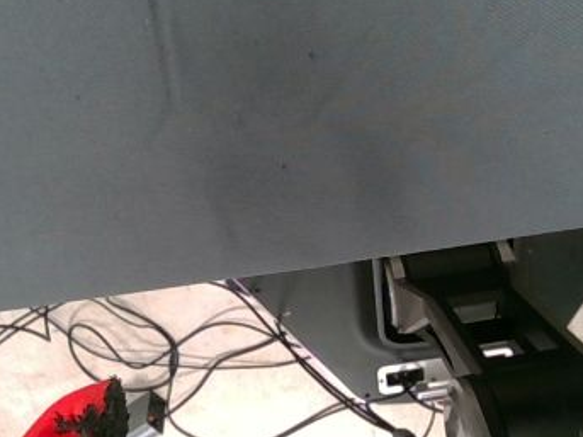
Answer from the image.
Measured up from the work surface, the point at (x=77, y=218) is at 0.0 centimeters.
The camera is 21.1 centimeters above the work surface.
